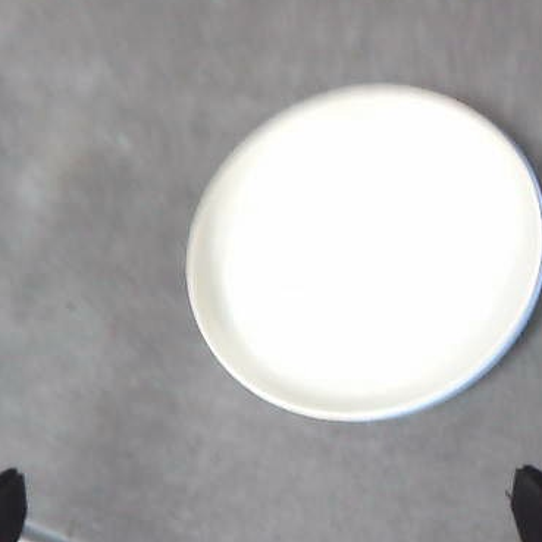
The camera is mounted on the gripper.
### My fingers vs the white plate @ (369, 235): how far apart, left to right in cm? Number only. Use signs: + is right.
+6.1

### Would the gripper still be short of the white plate @ (369, 235) after advancing 19 cm in the direction it points? Reply YES or NO.
YES

